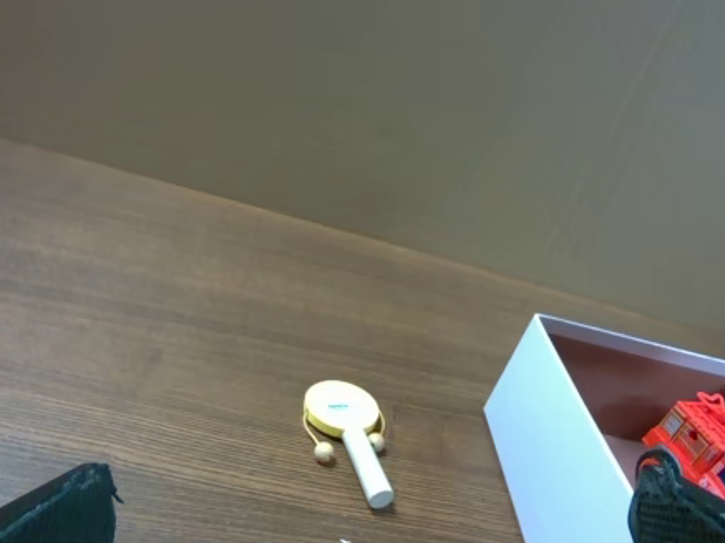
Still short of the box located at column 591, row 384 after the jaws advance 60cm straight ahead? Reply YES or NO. NO.
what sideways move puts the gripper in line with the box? Right by 15.7cm.
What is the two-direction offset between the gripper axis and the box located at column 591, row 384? Right by 15.7cm, then down by 15.7cm.
